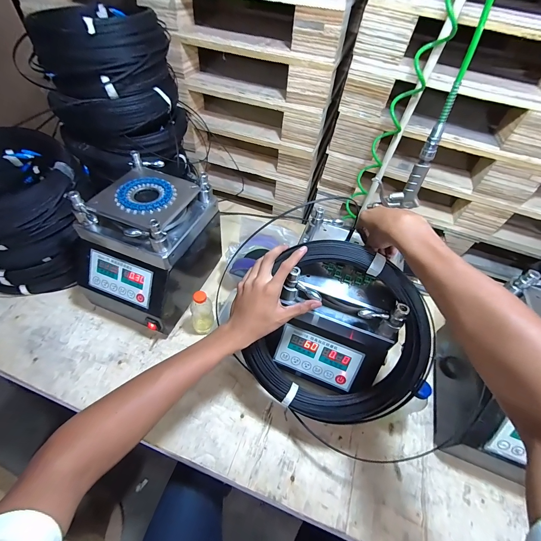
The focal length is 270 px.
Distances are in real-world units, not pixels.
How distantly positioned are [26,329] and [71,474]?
53.2 centimetres

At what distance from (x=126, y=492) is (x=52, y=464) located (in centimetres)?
105.6

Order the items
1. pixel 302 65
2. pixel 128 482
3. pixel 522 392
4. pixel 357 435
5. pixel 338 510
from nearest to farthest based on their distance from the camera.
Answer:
1. pixel 522 392
2. pixel 338 510
3. pixel 357 435
4. pixel 302 65
5. pixel 128 482

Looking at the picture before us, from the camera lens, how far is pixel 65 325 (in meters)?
0.655

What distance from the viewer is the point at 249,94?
827 millimetres

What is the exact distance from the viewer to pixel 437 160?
944 mm

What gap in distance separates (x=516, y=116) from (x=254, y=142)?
0.724 m

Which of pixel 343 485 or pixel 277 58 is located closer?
pixel 343 485

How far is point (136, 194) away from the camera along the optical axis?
58.0 cm

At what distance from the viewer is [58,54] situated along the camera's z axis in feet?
2.119

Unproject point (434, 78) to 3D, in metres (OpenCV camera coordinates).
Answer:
(0.383, -0.448, 0.636)

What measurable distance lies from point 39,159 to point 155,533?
894 mm

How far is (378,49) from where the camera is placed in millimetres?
663

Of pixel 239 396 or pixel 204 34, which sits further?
pixel 204 34

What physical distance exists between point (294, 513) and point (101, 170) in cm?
95.4

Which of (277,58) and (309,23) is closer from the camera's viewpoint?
(309,23)

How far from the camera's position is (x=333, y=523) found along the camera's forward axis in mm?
475

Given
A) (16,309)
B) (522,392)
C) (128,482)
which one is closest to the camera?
(522,392)

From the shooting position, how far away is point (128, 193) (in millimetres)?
567

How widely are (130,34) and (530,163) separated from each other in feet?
3.414

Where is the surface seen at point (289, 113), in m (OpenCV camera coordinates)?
(0.059, -0.482, 0.839)

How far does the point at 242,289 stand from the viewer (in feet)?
1.502

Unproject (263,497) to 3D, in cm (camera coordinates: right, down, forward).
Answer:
(-1.2, 40.9, 49.2)
